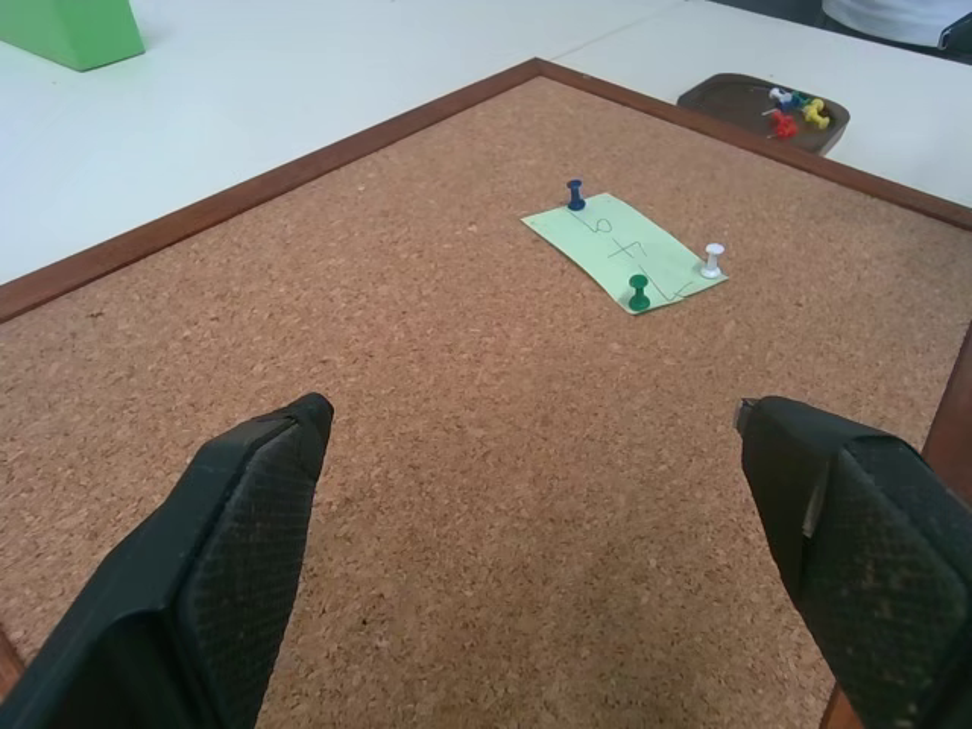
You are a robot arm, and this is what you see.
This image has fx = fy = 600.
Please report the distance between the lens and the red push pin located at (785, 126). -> 34.2 cm
